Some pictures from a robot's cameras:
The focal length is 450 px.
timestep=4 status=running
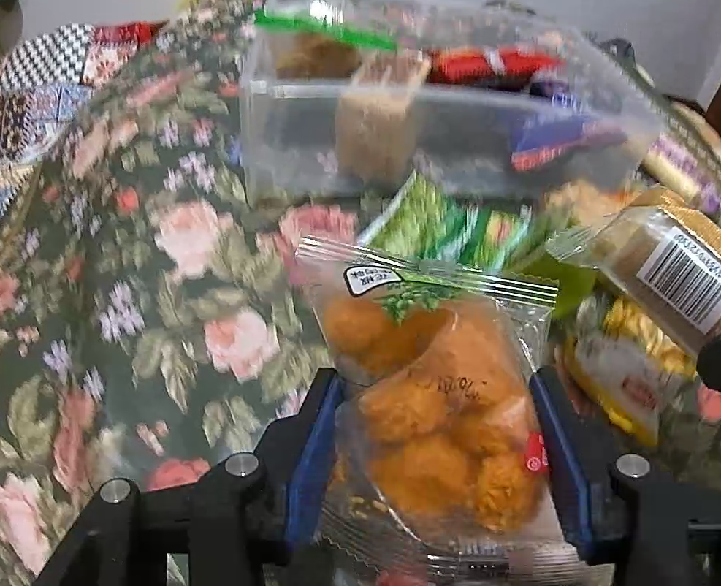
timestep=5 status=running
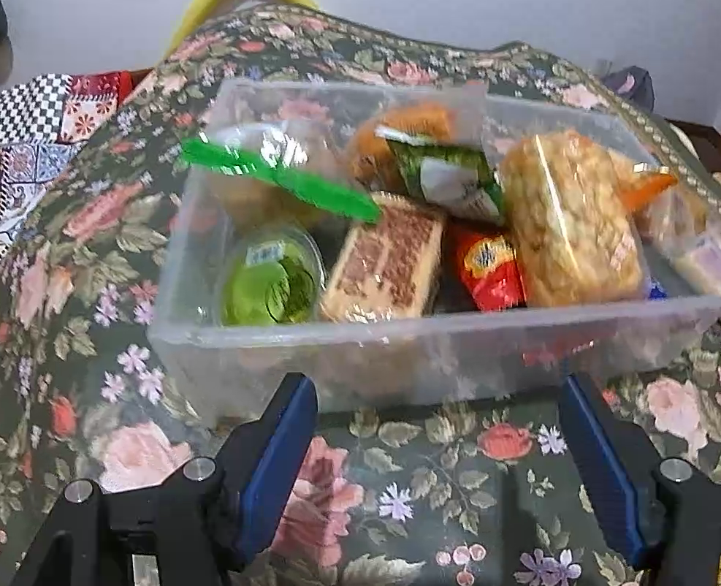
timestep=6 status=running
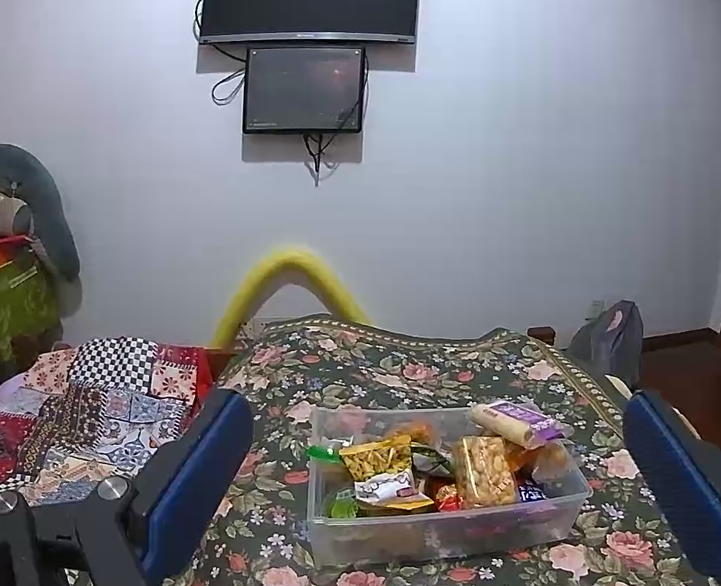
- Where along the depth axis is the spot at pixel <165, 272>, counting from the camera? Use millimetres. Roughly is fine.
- It's about 1562 mm away.
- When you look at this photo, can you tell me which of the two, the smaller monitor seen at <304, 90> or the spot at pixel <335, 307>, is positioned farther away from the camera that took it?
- I'd go with the spot at pixel <335, 307>.
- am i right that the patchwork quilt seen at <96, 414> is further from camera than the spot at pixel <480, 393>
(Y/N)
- Y.
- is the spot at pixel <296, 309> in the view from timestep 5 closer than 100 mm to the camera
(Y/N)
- N.
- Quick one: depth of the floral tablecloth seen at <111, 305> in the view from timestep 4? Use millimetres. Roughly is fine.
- I'd estimate 192 mm.
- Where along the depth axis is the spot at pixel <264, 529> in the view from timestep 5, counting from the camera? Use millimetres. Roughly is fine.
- The camera is 76 mm from the spot at pixel <264, 529> in the view from timestep 5.
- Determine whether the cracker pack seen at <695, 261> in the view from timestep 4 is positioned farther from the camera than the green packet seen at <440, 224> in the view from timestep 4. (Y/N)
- N.
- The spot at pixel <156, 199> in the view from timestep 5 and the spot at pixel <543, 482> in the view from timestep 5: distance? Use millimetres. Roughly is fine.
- It comes to 268 mm.
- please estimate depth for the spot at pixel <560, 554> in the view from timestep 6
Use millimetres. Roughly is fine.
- Looks like 347 mm.
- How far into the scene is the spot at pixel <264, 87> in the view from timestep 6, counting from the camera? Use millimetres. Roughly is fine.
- Maybe 1319 mm.
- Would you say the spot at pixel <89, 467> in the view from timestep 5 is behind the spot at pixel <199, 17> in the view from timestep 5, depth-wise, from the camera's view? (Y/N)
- N.
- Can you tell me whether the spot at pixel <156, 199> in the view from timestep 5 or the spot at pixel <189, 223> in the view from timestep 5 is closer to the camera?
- The spot at pixel <189, 223> in the view from timestep 5 is nearer.
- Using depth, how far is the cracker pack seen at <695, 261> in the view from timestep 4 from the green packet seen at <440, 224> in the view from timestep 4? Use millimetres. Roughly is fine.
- Roughly 125 mm.
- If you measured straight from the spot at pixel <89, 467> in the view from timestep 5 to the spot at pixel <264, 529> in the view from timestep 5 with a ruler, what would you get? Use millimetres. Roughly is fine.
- It's about 137 mm.
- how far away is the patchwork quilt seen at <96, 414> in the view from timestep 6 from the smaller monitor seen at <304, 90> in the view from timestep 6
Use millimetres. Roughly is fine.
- Looks like 1107 mm.
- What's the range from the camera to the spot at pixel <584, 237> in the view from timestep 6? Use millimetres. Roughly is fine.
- 1662 mm.
